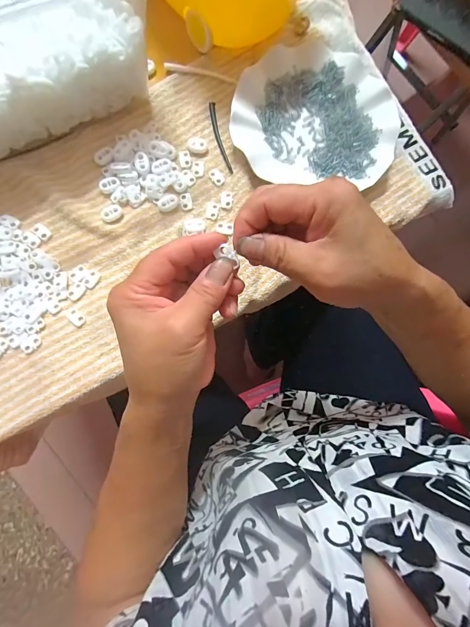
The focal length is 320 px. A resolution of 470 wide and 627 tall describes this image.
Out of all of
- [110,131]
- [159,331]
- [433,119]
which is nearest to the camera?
[159,331]

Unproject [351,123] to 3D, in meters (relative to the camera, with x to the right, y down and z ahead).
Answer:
(0.135, -0.221, 0.368)

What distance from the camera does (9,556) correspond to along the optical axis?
28.36 inches

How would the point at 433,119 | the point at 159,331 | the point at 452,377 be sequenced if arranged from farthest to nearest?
the point at 433,119, the point at 452,377, the point at 159,331

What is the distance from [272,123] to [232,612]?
0.426 meters

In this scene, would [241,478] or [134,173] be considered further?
[134,173]

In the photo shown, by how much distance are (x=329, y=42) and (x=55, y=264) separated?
1.361 feet

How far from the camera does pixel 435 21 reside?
18.56 inches

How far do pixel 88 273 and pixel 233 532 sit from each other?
0.266 metres

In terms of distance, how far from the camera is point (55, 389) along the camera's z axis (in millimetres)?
311

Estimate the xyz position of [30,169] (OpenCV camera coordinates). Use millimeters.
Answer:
(-214, -150, 331)

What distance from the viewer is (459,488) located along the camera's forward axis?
0.188 meters

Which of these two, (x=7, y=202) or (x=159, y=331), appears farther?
(x=7, y=202)

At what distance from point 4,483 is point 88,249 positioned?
72.3 centimetres

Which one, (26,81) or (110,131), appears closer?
(26,81)

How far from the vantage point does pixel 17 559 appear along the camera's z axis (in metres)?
0.725

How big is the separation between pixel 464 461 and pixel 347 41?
47.4 centimetres

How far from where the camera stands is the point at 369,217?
0.571 ft

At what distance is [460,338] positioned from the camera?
0.730 ft

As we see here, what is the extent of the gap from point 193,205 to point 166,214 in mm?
31

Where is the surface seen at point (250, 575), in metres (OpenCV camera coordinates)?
(0.009, 0.150, 0.182)

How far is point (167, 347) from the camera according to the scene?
0.180m

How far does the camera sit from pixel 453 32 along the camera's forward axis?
466 millimetres
